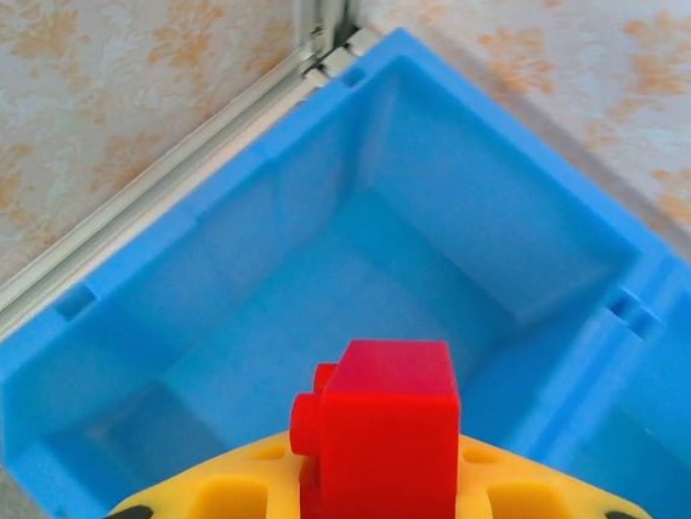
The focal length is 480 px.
Is the blue tray at (524, 134) right of the gripper or left of it?
right
how to center the jaws on the single red brick at (384, 438)? left or right, up or down, how much
Answer in inches.
right by 0.0 inches / up by 1.2 inches
Would a 4 inches advance of the TCP along its approach vector fall short of the blue tray at (524, 134)? Yes or no?
yes
